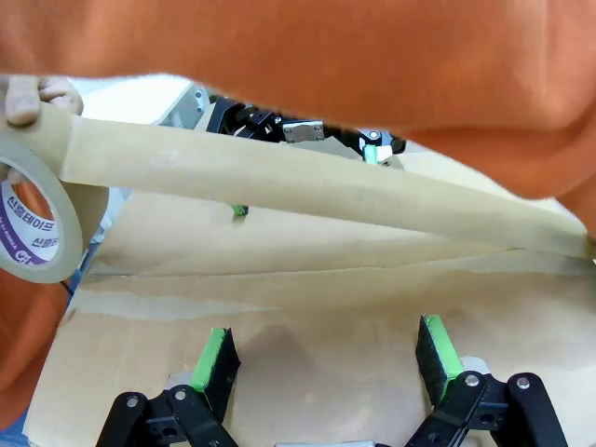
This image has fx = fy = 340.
Question: i need the depth for the spot at pixel (462, 413)
Report lengths in cm. Leave out the unit.
Answer: 10

Question: which is deeper the spot at pixel (308, 257) or the spot at pixel (237, 399)
Answer: spot at pixel (308, 257)

Question: Judging by depth only, is the spot at pixel (312, 354) nearer to the viewer than the spot at pixel (131, 253)? Answer yes or no.
Answer: Yes.

Question: The spot at pixel (135, 109) — depth? Report lengths in cm. Leave out the unit.
Answer: 80

Question: Check: the spot at pixel (79, 363) nearer than 50 cm to camera? Answer yes or no.
Answer: Yes.

Question: Calculate the distance from the spot at pixel (131, 253) to the spot at pixel (135, 109). Report lengths in cm. Leave out the unit.
Answer: 60

Question: what is distance between the spot at pixel (312, 354) and the spot at pixel (237, 399)
Report lengths in cm. Leave out the unit.
Answer: 7

